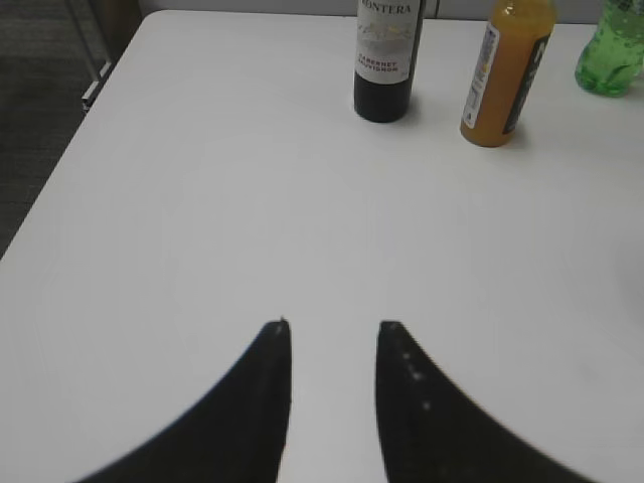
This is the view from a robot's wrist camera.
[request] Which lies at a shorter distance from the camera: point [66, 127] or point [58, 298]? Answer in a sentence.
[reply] In the comparison between point [66, 127] and point [58, 298], the closer to the camera is point [58, 298].
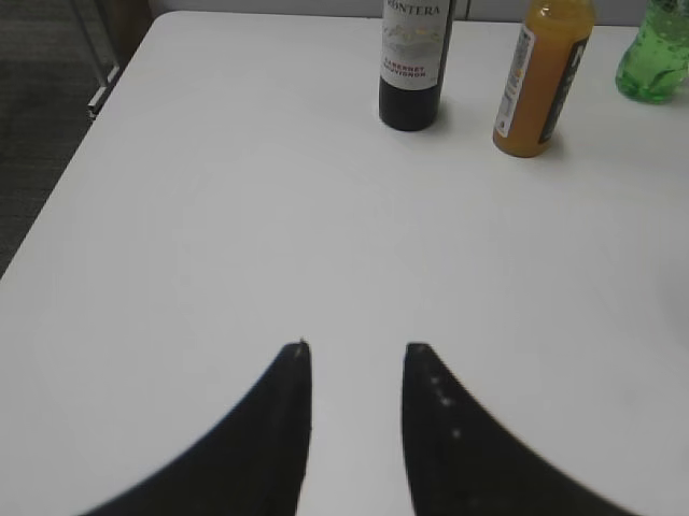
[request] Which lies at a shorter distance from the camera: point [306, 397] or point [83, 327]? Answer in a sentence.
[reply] In the comparison between point [306, 397] and point [83, 327], the closer to the camera is point [306, 397].
